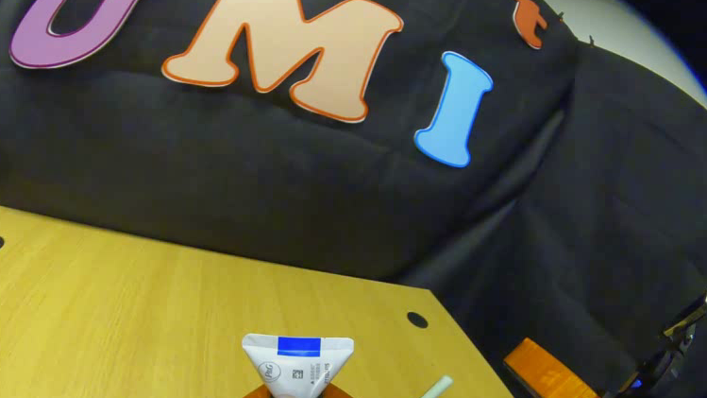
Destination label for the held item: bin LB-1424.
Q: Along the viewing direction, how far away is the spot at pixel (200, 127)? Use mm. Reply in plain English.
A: Maybe 431 millimeters.
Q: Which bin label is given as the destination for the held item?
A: The destination bin is labelled LB-1424.
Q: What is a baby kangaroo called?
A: A joey
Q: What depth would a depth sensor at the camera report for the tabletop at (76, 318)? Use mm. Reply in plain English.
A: 215 millimeters, roughly.
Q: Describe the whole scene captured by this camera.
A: A light wooden table stands in front of a black fabric backdrop decorated with large colourful letters. At the bottom of the view, a white item with a blue stripe sits between orange gripper tips. To the right of the table there is an orange object and some dark equipment.
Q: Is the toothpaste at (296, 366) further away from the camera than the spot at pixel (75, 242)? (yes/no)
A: No
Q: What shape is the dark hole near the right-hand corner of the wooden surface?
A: The hole is round, looking like an oval from this angle.
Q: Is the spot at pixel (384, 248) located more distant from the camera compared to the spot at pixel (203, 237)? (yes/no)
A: Yes
